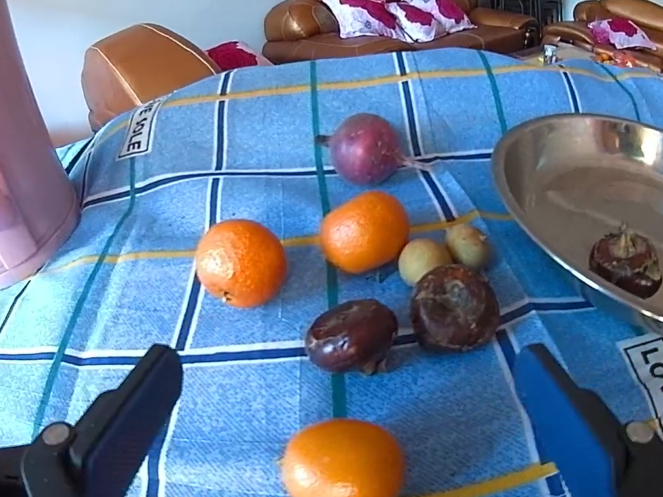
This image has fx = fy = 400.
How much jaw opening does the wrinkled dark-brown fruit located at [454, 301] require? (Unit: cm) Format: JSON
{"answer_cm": 3.9}

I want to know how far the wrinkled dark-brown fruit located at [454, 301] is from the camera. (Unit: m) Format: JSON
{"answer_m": 0.168}

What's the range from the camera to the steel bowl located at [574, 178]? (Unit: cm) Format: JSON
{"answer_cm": 27.4}

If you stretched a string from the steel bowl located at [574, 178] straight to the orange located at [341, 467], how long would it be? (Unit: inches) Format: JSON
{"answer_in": 10.6}

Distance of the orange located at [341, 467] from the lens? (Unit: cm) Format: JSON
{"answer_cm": 10.7}

